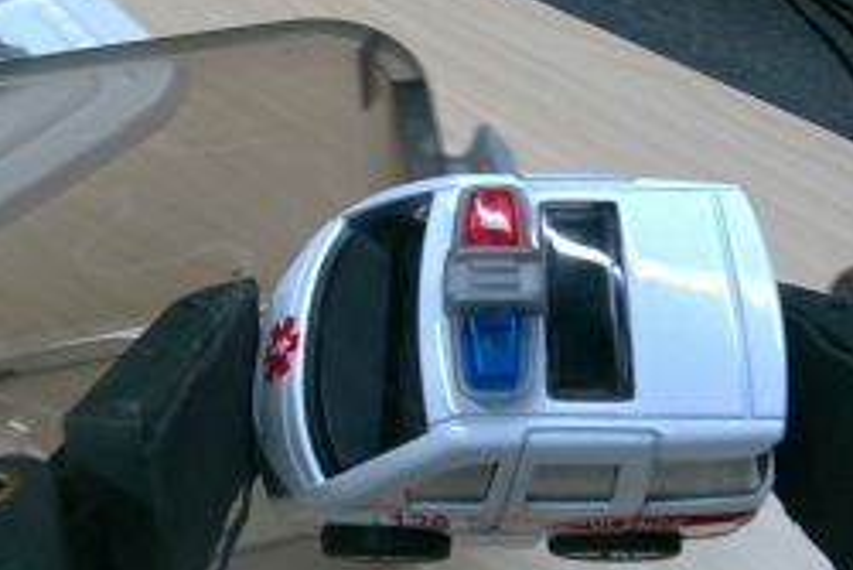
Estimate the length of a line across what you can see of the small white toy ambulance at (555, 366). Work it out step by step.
True span ≈ 5.9 cm
Edges: (257, 366), (783, 366)
Span in the image = 783 − 257 = 526 px
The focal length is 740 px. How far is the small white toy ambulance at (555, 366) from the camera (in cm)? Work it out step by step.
Depth = focal length × true span ÷ span in the image = 740 × 5.9 ÷ 526 = 8.3 cm
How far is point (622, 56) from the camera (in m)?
0.403
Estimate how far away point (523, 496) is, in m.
0.081
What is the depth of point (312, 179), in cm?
27.5
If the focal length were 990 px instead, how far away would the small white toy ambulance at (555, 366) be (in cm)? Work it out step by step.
Depth = focal length × true span ÷ span in the image = 990 × 5.9 ÷ 526 = 11.1 cm
